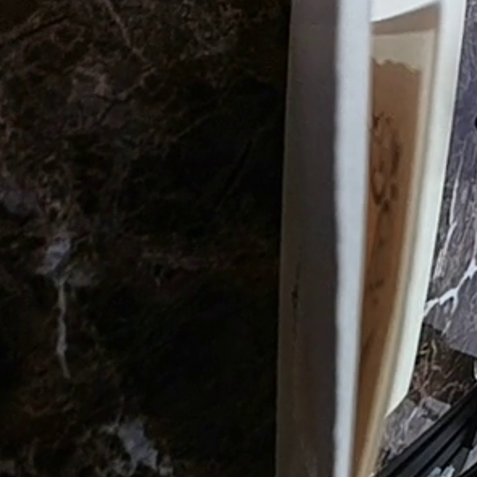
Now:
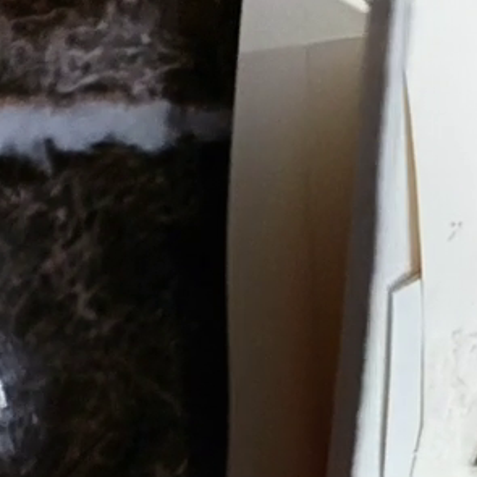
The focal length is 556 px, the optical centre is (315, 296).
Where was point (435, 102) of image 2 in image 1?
out of view
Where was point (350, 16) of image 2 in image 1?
out of view
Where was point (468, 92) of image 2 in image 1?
out of view
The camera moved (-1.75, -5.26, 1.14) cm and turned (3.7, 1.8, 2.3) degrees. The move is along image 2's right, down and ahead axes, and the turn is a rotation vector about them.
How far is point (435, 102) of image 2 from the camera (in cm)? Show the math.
Same point in image 1: out of view, so can't triangulate
Estimated depth: about 9.6 cm
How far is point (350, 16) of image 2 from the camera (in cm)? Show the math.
Same point in image 1: out of view, so can't triangulate
Estimated depth: about 7.6 cm
